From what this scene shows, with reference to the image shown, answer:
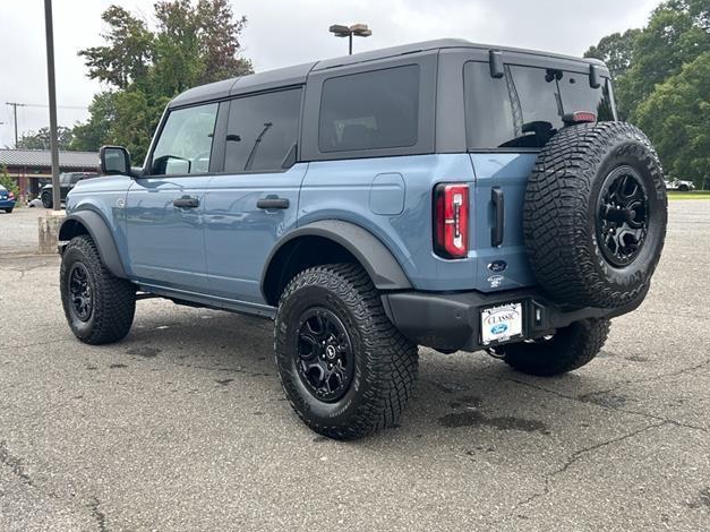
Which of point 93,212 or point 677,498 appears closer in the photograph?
point 677,498

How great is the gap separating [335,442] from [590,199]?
1.77 metres

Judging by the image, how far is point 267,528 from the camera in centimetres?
259

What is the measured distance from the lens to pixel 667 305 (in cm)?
696

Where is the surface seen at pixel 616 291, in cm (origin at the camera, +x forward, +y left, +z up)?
(317, -126, -12)

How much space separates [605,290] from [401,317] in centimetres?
97

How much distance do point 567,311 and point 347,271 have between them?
117 centimetres

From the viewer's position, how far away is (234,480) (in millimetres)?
3005

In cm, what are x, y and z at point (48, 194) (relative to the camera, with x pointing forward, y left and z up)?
(3146, 1472, 345)

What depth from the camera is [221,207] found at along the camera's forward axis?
419cm

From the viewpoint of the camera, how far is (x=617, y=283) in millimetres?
3164

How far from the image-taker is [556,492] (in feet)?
9.30

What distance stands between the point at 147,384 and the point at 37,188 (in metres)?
54.1

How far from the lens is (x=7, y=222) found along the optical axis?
22.9 meters

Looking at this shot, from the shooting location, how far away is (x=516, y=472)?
3.05m

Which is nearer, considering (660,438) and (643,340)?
(660,438)

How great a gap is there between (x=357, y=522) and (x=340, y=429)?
2.60 ft

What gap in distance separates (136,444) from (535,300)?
218 cm

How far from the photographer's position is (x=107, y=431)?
3.60 meters

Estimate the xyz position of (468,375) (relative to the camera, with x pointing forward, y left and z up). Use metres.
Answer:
(4.62, -0.80, -0.77)

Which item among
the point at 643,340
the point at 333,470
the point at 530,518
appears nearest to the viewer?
the point at 530,518

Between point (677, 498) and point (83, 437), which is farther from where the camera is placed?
point (83, 437)

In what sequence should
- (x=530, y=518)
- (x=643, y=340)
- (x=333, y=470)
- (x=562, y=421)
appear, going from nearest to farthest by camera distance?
(x=530, y=518), (x=333, y=470), (x=562, y=421), (x=643, y=340)
